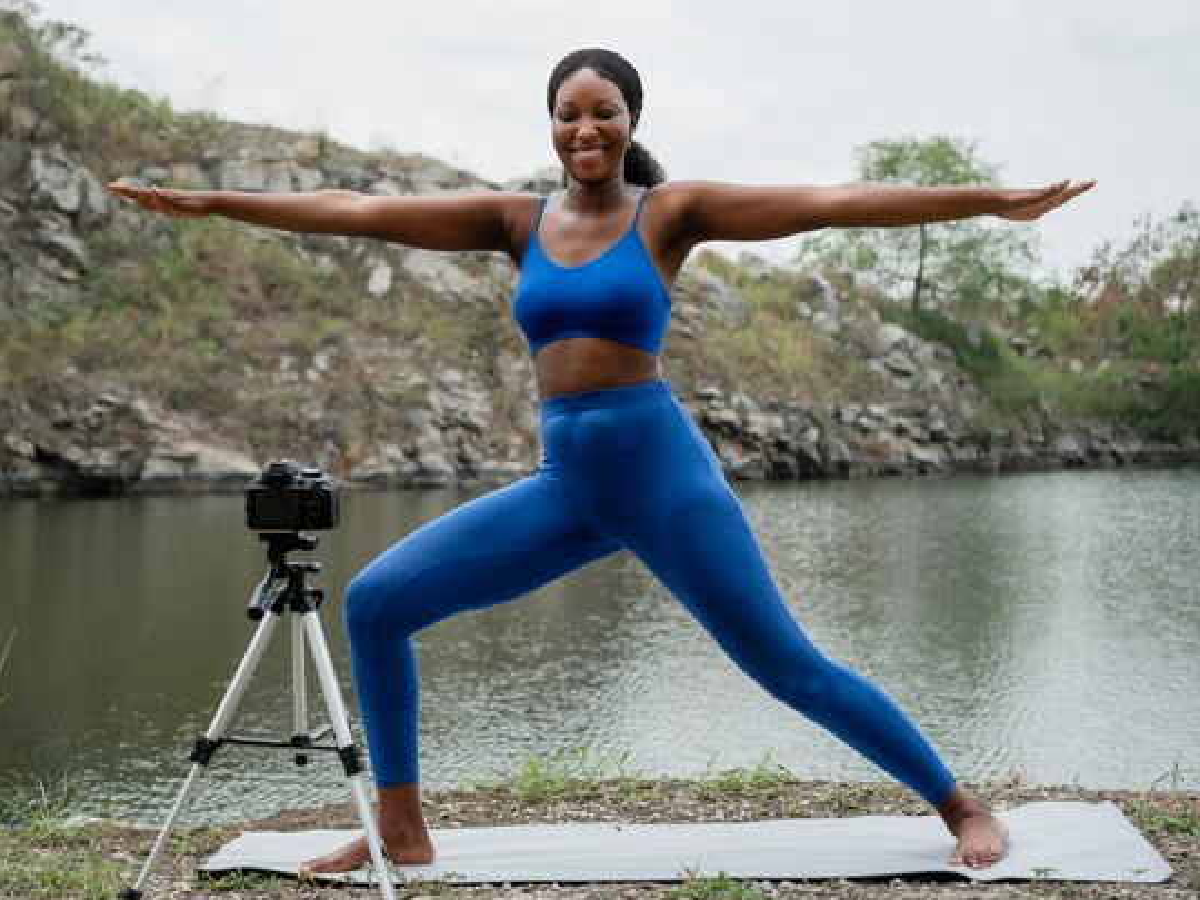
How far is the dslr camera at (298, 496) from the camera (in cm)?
346.7
